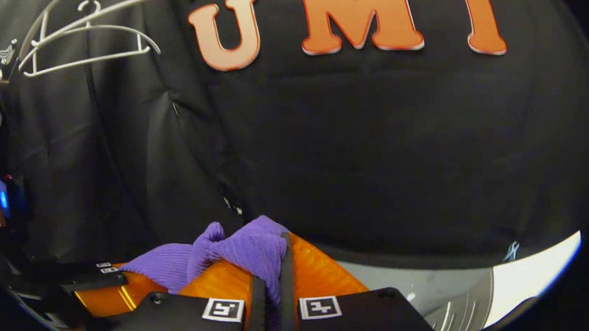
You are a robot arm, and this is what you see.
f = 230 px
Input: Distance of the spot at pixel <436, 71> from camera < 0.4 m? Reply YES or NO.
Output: NO.
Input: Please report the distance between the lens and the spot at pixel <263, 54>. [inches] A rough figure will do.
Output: ~27 in.
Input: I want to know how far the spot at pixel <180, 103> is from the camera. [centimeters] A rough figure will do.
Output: ~94 cm.
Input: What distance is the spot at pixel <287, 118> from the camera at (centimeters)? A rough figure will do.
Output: ~79 cm.
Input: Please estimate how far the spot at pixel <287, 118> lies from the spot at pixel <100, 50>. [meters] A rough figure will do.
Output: ~0.79 m.
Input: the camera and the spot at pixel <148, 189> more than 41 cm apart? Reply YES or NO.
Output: YES.
